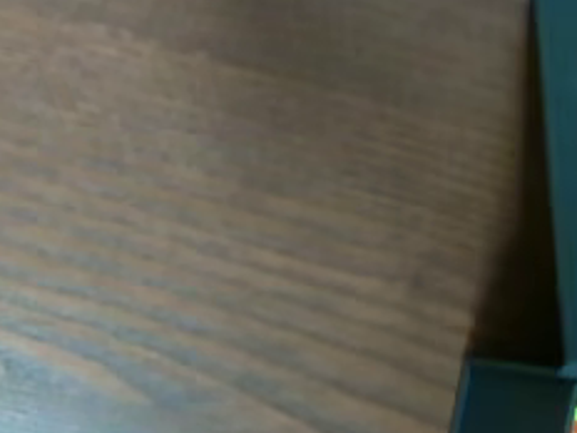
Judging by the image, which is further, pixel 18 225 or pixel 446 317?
pixel 446 317

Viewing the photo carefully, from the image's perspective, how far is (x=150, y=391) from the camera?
0.313m

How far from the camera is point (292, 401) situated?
0.322m

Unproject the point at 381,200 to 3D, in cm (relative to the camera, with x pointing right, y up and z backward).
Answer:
(3.7, 0.6, -33.7)

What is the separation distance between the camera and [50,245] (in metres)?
0.312

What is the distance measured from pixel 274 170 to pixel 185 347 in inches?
3.14

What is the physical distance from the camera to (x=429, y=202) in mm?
340

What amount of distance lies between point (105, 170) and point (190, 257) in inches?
1.91

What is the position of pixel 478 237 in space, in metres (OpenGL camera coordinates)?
(0.077, -0.009, -0.342)

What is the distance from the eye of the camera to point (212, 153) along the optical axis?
327 millimetres

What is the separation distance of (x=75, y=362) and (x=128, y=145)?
88 millimetres

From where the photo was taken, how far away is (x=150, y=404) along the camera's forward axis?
312mm

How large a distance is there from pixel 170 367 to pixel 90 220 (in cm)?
6.6

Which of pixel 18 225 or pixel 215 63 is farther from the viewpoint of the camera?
pixel 215 63

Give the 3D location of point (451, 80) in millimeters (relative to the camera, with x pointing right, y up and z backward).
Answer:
(66, 56, -347)

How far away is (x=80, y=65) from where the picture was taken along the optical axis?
32.1cm

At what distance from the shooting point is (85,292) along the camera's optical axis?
1.024 feet

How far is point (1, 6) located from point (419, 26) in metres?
0.171

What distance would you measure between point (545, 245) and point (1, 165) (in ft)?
0.738

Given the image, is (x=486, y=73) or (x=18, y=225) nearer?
(x=18, y=225)

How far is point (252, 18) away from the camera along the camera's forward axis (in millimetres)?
336
